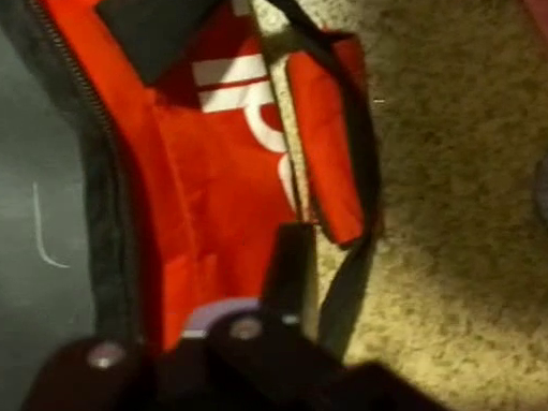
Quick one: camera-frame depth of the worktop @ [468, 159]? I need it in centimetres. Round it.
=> ~41 centimeters
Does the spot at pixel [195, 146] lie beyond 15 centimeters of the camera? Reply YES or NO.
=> YES
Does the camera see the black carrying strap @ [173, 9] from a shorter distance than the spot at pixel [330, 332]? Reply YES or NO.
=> YES
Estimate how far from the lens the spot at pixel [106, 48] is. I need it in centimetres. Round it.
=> ~29 centimeters
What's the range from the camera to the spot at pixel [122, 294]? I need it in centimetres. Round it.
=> ~30 centimeters
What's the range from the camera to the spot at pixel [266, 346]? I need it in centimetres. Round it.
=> ~11 centimeters
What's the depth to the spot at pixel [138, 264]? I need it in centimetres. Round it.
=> ~30 centimeters
